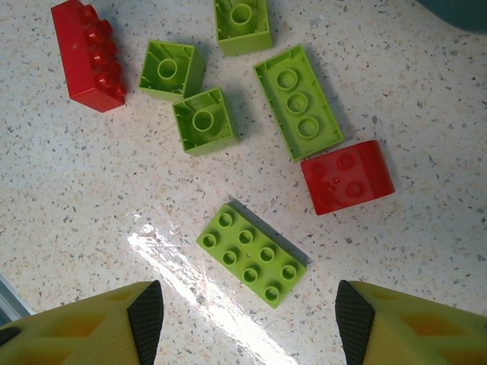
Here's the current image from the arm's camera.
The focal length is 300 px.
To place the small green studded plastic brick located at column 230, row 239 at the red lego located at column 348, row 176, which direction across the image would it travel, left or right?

right

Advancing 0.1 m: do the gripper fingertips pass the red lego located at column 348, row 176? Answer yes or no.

yes

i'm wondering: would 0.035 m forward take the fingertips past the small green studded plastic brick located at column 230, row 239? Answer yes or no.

no

